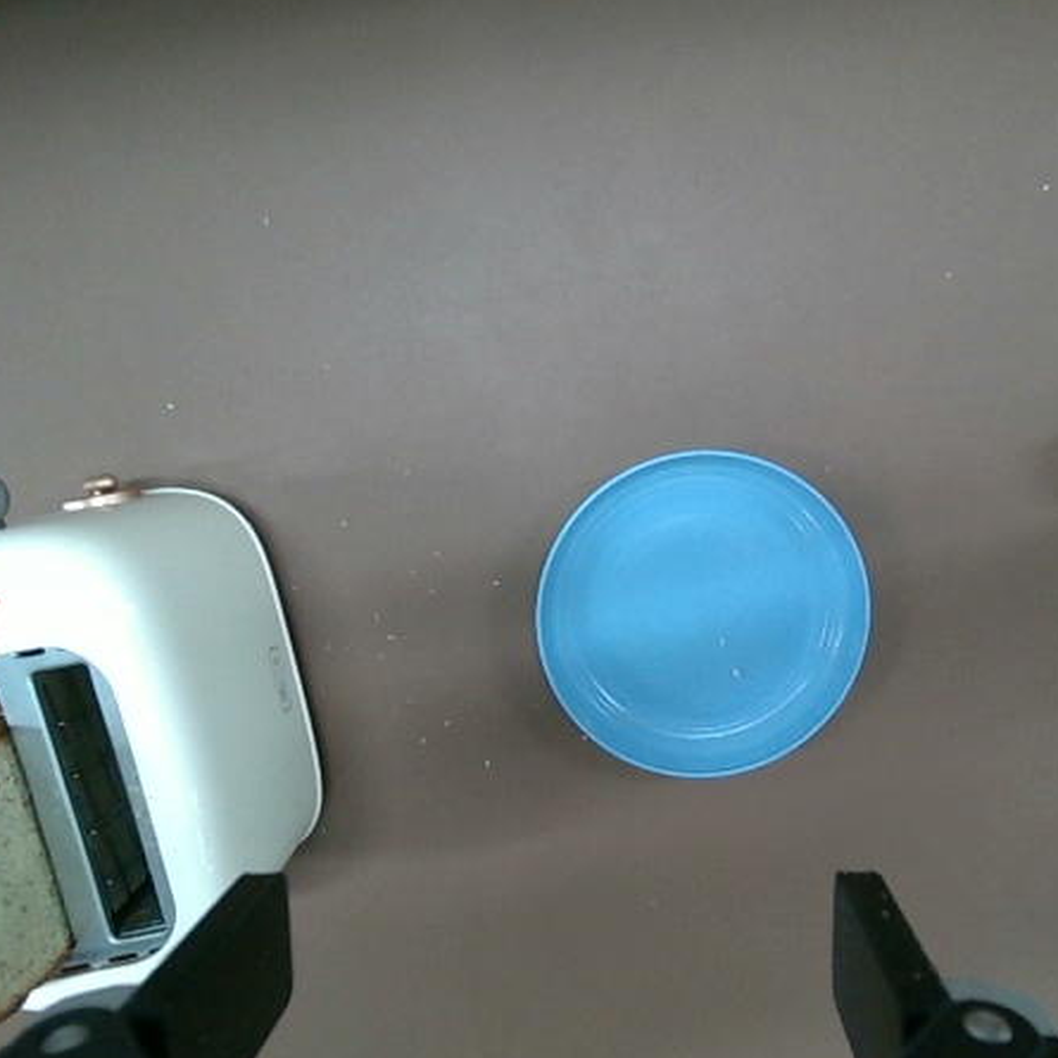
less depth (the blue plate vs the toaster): toaster
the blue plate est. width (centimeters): 19.8
